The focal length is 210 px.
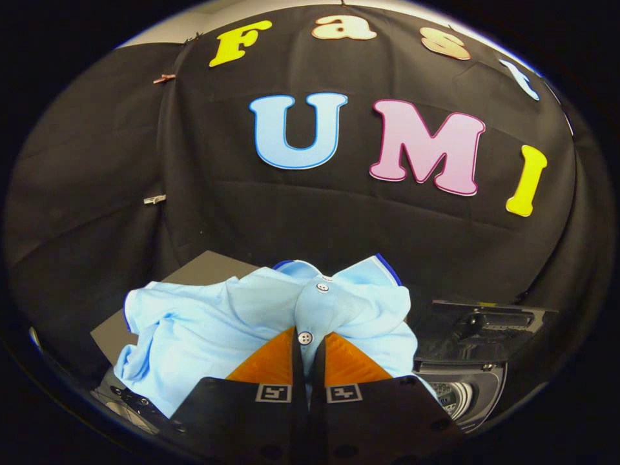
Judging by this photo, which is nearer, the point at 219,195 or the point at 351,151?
the point at 351,151

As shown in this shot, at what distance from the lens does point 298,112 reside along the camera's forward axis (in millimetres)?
591

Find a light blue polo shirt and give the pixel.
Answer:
[230, 329]

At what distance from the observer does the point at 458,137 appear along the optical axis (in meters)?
0.469

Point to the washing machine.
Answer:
(465,393)

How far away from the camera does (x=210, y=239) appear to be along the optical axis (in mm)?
970

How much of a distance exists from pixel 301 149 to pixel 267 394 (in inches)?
27.88

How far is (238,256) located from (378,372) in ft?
3.142

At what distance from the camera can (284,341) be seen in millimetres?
115

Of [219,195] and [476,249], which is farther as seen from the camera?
[219,195]

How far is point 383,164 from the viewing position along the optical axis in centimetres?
59.5

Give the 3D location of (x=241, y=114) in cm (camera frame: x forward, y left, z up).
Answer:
(63.7, 25.0, 50.2)

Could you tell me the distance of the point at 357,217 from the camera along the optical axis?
2.290ft

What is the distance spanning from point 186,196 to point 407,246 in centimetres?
97.3

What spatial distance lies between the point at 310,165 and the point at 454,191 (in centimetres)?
48.5

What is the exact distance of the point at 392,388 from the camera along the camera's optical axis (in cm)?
5.7

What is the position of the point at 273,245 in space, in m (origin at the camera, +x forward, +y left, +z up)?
(0.860, 0.150, -0.062)

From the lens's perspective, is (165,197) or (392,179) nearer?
(392,179)

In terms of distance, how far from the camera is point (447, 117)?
45.1cm
